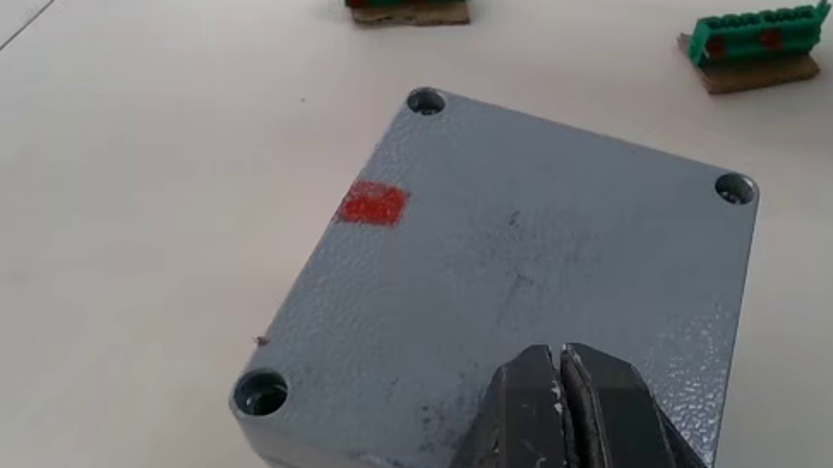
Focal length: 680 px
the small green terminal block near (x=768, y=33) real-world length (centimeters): 5
